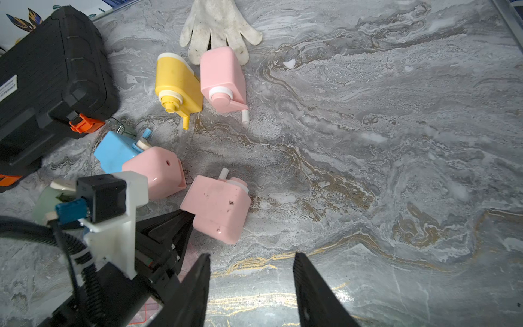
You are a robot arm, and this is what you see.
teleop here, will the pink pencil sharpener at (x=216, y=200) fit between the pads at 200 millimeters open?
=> Yep
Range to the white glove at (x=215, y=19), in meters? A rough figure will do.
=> 0.36 meters
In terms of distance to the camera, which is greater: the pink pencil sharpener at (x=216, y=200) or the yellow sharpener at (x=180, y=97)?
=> The yellow sharpener
